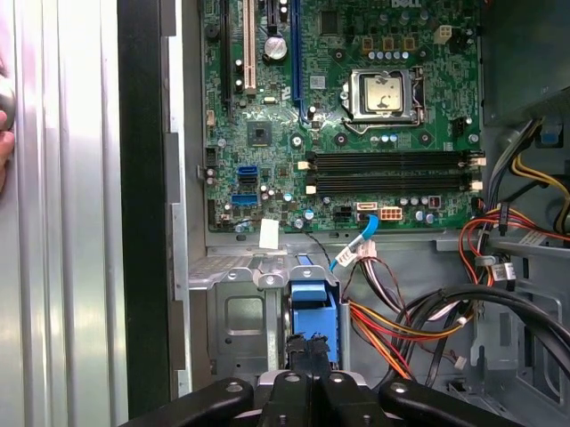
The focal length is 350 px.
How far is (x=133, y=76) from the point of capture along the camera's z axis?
0.507 feet

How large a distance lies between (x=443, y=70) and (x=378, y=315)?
0.224 meters

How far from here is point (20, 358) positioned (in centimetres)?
32.5

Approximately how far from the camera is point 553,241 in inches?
11.55

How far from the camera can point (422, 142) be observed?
0.313 metres

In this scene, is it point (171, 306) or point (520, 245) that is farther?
point (520, 245)

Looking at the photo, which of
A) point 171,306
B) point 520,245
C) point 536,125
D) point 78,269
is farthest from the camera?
point 78,269

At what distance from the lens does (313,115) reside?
1.020ft

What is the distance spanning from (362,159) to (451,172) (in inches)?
3.23

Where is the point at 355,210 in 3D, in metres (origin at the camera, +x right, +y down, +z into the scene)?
(0.062, -0.007, 0.310)

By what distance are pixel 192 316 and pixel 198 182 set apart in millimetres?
147

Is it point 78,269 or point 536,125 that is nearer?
point 536,125

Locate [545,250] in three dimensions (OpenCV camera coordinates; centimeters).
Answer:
(17.4, 2.2, 23.3)

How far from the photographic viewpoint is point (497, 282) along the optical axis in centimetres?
28.2

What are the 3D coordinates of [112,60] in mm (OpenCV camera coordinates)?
(-161, -148, 327)

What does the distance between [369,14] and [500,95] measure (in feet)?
0.443

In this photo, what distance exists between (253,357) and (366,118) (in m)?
0.240

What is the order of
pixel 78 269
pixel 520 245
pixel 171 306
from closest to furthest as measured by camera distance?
pixel 171 306 → pixel 520 245 → pixel 78 269

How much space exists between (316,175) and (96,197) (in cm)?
20.5

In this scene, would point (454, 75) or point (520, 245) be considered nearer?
point (520, 245)

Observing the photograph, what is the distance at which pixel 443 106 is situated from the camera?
0.314 metres

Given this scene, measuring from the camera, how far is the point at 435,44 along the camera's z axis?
0.313m

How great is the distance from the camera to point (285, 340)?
17.7 cm
